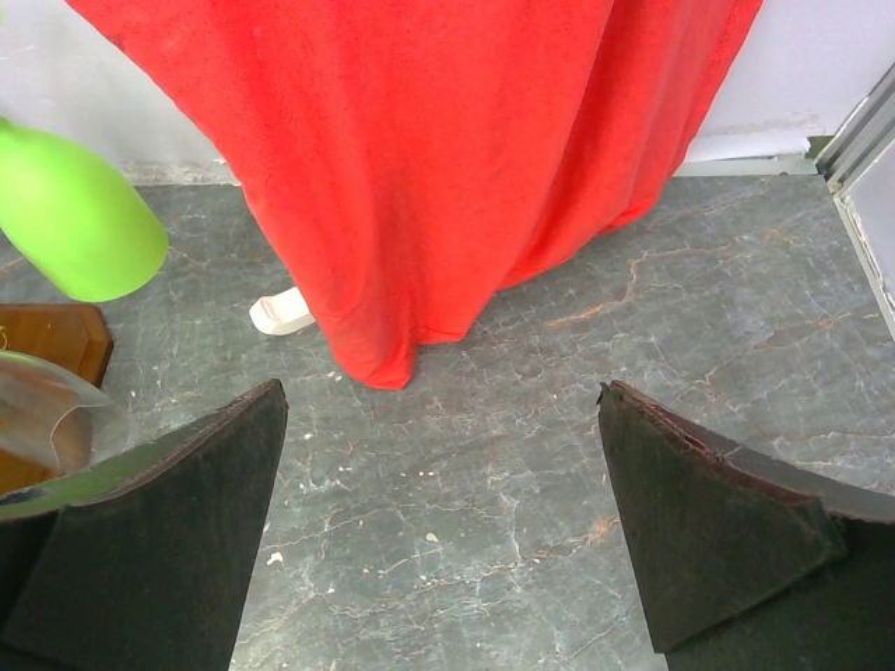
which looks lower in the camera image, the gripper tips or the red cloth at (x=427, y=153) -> the gripper tips
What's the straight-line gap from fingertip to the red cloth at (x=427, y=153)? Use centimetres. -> 18.3 centimetres
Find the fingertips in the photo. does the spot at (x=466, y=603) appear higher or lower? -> lower
